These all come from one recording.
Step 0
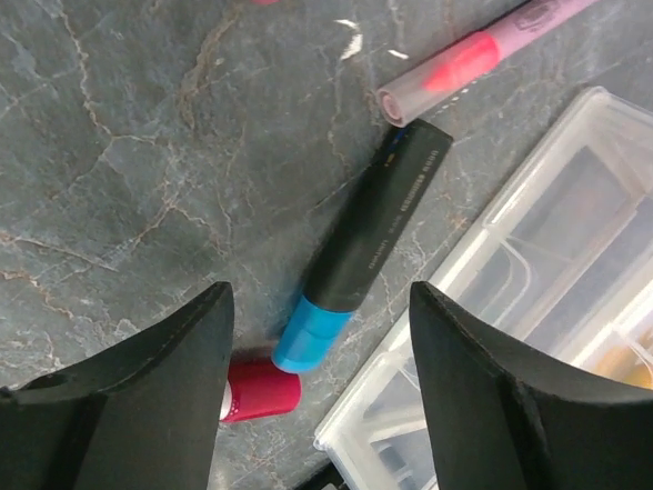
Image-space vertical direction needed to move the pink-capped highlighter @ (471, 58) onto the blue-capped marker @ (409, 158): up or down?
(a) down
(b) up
(a) down
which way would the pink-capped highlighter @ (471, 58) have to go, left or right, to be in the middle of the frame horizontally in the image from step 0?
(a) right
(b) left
(b) left
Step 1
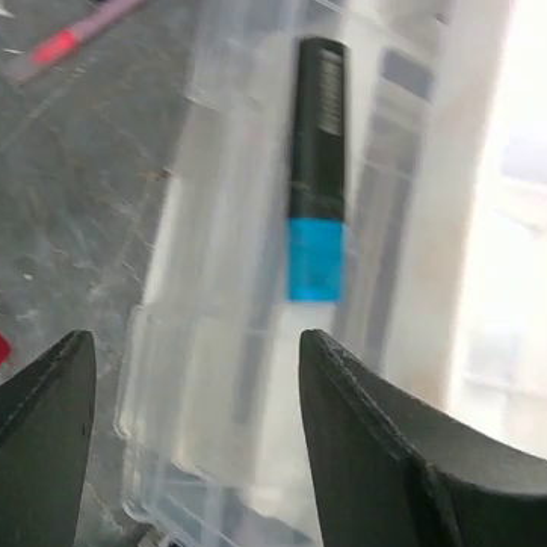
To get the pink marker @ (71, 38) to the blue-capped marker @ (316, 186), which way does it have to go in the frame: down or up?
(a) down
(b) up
(a) down
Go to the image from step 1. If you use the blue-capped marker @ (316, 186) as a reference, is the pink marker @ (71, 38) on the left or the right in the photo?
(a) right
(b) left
(b) left
